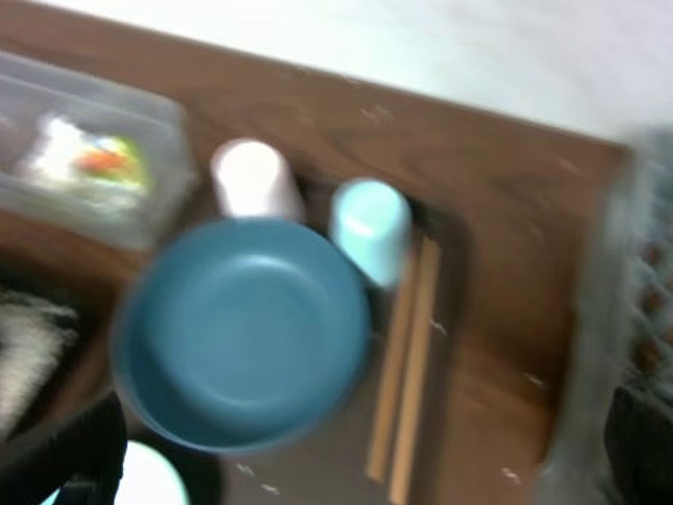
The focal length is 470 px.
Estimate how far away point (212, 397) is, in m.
0.400
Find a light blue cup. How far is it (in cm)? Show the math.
Location: (369, 219)
Edge pixels: (363, 274), (377, 181)
Apparent span = sqrt((377 - 363)^2 + (274 - 181)^2) = 94 px
Actual span: about 8.4 cm
Depth = focal length * actual span / apparent span = 470 * 8.4 / 94 = 42.0 cm
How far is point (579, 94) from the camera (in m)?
0.514
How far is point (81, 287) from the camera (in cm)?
45.1
